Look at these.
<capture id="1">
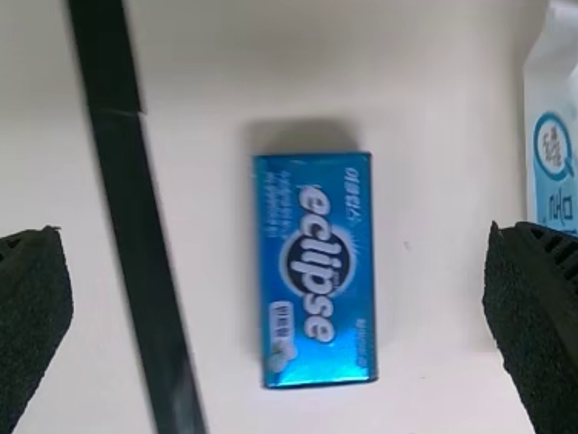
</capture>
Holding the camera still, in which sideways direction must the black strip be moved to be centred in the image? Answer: Right.
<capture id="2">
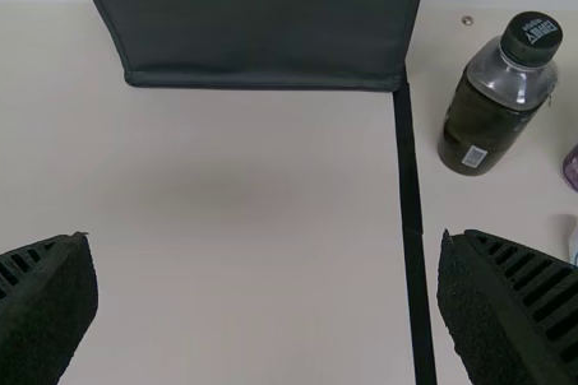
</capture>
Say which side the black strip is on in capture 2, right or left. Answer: Right.
